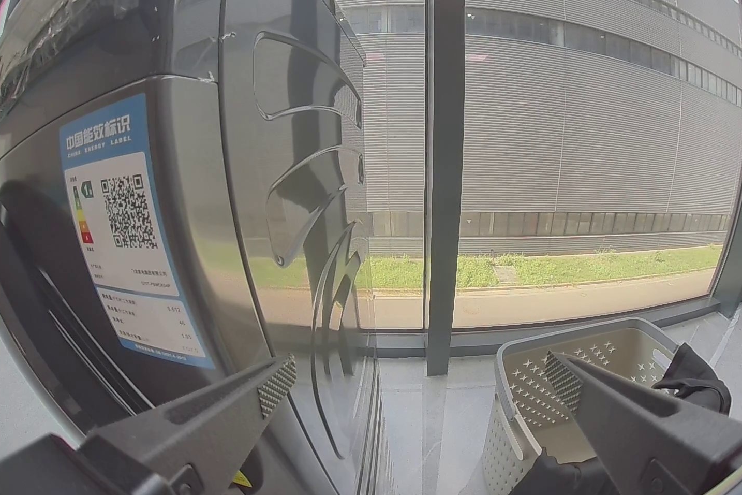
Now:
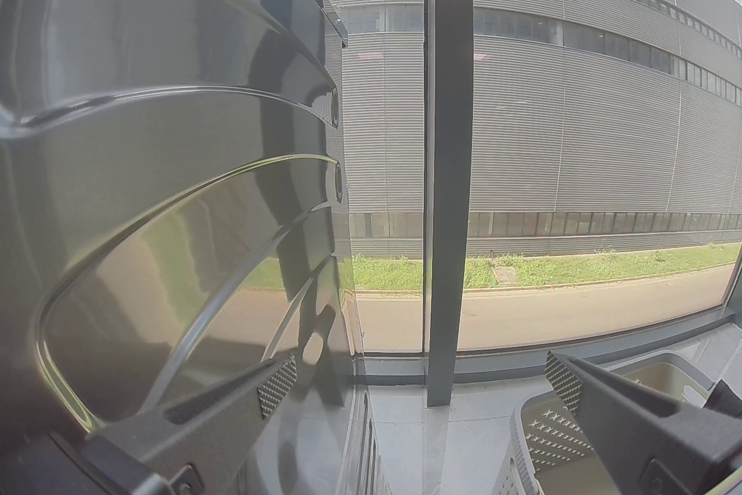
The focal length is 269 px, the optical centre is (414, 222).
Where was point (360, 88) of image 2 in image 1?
[371, 101]
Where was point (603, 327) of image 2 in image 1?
[589, 313]
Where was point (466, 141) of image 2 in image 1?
[457, 145]
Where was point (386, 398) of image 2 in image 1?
[391, 371]
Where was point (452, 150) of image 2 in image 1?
[446, 152]
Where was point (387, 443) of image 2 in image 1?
[392, 408]
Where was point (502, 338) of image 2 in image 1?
[495, 320]
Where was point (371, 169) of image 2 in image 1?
[373, 169]
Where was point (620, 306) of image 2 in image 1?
[604, 293]
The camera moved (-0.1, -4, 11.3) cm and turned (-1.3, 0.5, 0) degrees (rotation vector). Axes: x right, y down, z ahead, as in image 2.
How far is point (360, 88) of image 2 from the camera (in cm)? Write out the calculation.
Same point in image 1: (371, 101)
Lens distortion: too large to triangulate
Estimated depth ≈ 53.0 cm
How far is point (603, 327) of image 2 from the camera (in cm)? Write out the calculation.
Same point in image 1: (589, 313)
Lens distortion: too large to triangulate
Estimated depth ≈ 77.0 cm
